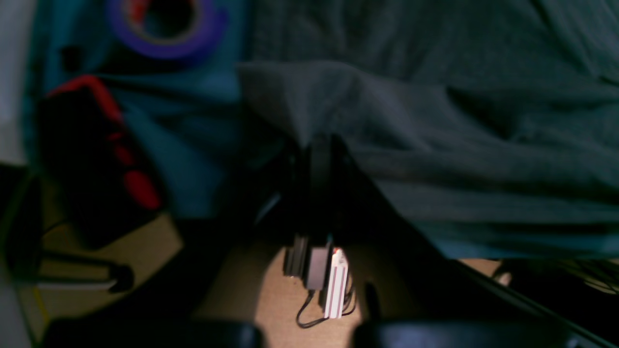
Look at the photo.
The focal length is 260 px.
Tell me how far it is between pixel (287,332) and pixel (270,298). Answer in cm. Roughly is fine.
15 cm.
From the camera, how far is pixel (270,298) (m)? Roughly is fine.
0.93 m.
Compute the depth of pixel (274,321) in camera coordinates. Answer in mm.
938 mm.
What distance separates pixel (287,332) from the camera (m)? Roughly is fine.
0.95 m.
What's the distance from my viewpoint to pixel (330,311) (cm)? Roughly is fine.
92 cm.
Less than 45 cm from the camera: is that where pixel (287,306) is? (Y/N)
N.
